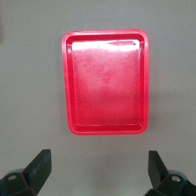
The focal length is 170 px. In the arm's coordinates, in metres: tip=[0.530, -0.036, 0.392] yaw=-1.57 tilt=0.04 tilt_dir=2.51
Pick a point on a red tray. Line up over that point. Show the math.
Red tray: at (106, 82)
Where the gripper would land: (110, 93)
Offset right in the picture ≈ -0.014 m
Offset up in the picture ≈ 0.038 m
Picture right, in the arm's axes = (cos(yaw), sin(yaw)) = (cos(-1.57), sin(-1.57)) = (0.001, -1.000)
Picture up, in the arm's axes = (-sin(yaw), cos(yaw)) = (1.000, 0.001)
Move = offset right × picture right + offset up × picture up = -0.014 × (0.001, -1.000) + 0.038 × (1.000, 0.001) = (0.038, 0.014) m
New position = tip + move = (0.530, -0.036) + (0.038, 0.014) = (0.568, -0.022) m
Distance to move = √(0.038² + 0.014²) = 0.040 m
Lined up to begin with (within 0.02 m)? 0.040 ≥ 0.02, so no
